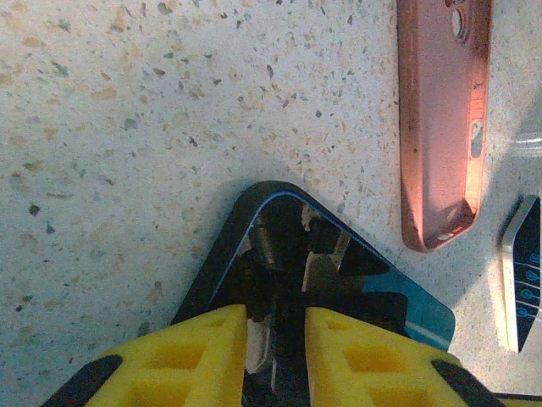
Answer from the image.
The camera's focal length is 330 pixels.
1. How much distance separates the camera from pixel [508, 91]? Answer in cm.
About 24.3 centimetres.
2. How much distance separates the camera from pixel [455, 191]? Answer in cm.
About 19.7 centimetres.
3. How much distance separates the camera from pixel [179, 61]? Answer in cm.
About 8.7 centimetres.
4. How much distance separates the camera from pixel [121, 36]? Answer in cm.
About 7.8 centimetres.
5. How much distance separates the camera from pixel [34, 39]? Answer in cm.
About 6.8 centimetres.
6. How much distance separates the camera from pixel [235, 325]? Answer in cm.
About 7.7 centimetres.
